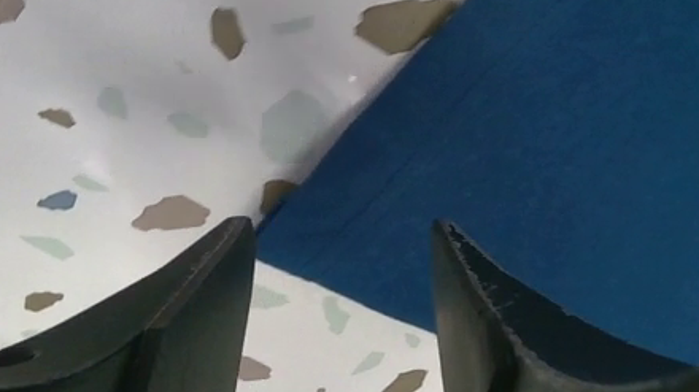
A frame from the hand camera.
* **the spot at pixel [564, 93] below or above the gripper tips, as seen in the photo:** above
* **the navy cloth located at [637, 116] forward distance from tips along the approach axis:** 1.8 inches
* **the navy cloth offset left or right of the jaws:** right by 3.4 inches
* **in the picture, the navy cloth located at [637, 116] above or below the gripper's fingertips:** above
